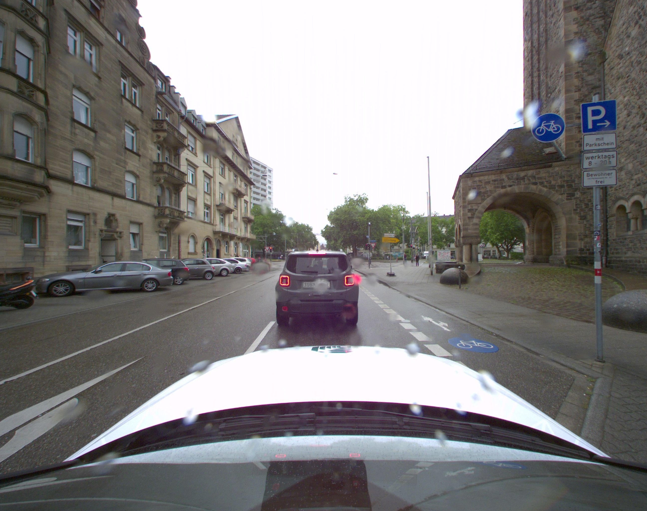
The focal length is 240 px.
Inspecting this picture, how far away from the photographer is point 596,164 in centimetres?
337

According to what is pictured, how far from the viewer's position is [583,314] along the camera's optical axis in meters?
5.74

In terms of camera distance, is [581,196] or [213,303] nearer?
[213,303]

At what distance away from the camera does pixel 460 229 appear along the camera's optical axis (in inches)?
759

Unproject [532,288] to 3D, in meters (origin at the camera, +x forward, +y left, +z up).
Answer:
(8.98, -7.59, -1.27)

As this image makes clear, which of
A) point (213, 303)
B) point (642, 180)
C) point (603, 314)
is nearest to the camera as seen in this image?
point (603, 314)

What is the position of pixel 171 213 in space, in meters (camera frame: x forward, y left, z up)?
(21.03, 13.60, 3.43)

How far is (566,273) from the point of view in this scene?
1217 cm

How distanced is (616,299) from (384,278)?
1041 cm

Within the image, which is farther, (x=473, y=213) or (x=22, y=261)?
(x=473, y=213)

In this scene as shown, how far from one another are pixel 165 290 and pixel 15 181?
7.37 m

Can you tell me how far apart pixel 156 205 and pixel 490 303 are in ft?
79.1

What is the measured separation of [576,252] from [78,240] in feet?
97.8

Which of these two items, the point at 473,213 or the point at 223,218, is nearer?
the point at 473,213

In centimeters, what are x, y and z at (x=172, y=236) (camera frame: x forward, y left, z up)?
(2260, 1454, 166)

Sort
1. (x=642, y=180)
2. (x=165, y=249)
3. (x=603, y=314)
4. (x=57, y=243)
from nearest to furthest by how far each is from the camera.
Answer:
(x=603, y=314), (x=642, y=180), (x=57, y=243), (x=165, y=249)

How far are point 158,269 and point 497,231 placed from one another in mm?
67746

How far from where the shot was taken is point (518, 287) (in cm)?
957

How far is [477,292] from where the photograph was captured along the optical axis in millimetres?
9166

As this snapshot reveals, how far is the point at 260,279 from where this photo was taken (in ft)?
57.1

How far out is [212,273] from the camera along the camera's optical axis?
17415 mm

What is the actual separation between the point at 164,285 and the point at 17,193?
7.19 meters

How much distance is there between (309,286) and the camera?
4.87 m
